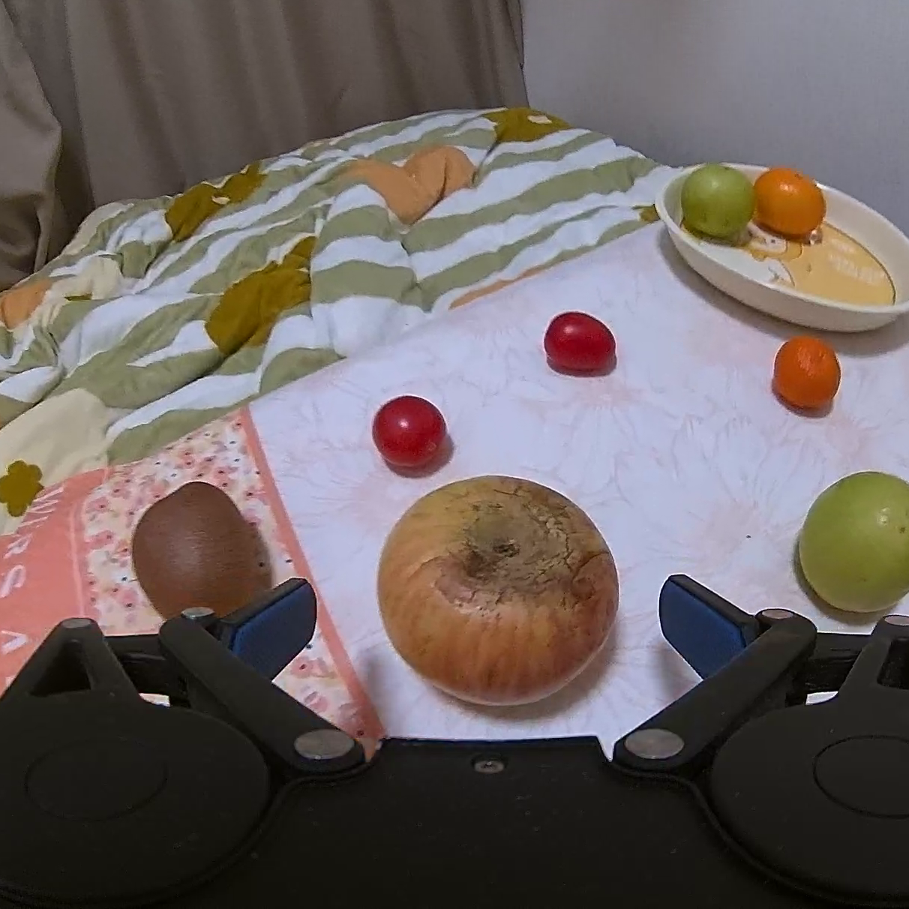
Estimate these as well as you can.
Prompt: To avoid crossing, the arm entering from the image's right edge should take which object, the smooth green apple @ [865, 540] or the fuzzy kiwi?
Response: the smooth green apple

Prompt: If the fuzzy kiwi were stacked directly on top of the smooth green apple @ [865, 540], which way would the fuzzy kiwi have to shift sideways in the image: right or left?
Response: right

